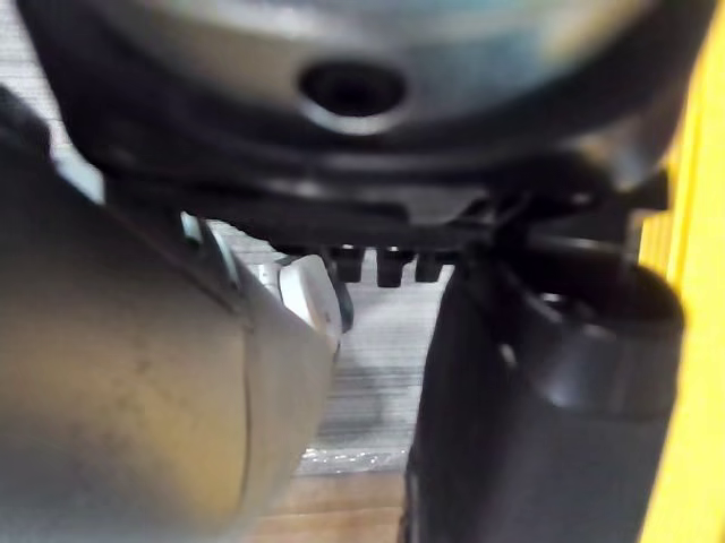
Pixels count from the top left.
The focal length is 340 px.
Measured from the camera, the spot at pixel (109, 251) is 6.1 cm away.
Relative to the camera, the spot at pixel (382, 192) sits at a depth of 5.3 cm.
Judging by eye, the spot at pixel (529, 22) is 3.8 cm from the camera.
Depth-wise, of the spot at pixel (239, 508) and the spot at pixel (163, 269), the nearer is the spot at pixel (163, 269).
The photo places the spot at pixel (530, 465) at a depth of 5.2 cm.
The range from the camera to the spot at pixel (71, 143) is 4.9 cm.
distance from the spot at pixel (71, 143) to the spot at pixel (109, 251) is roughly 1.9 cm
